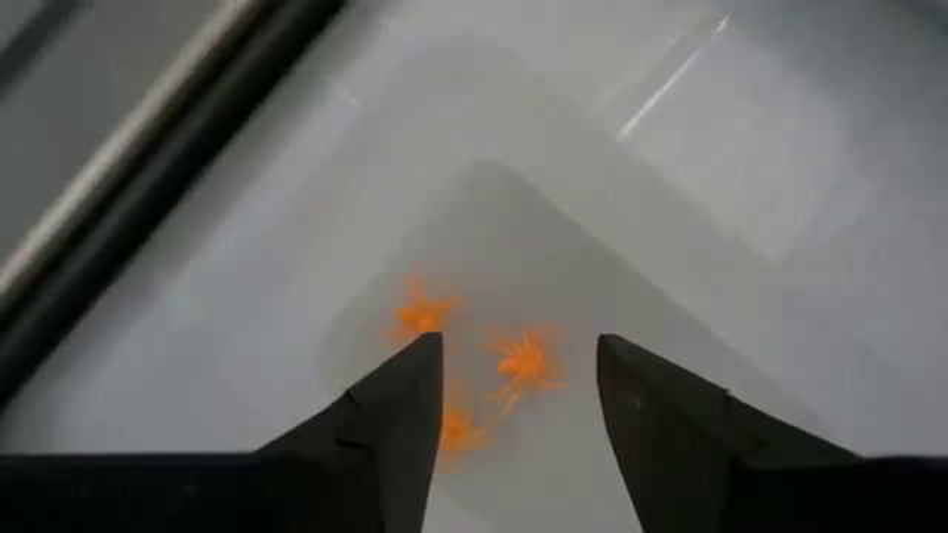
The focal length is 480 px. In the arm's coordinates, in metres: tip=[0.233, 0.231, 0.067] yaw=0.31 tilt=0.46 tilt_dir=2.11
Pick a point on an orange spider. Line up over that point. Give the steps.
Orange spider: pixel (528, 363)
Where the gripper would land: (527, 341)
Offset right in the picture ≈ 0.001 m
Offset up in the picture ≈ -0.008 m
Picture right, in the arm's axes = (cos(yaw), sin(yaw)) = (cos(0.31), sin(0.31)) = (0.952, 0.305)
Picture up, in the arm's axes = (-sin(yaw), cos(yaw)) = (-0.305, 0.952)
Move = offset right · picture right + offset up · picture up = 0.001 · (0.952, 0.305) + (-0.008) · (-0.305, 0.952) = (0.003, -0.007) m
New position = tip + move = (0.233, 0.231) + (0.003, -0.007) = (0.236, 0.224) m
Distance to move = √(0.003² + (-0.007)²) = 0.008 m
Already lined up (within 0.02 m)? 0.008 < 0.02, so yes
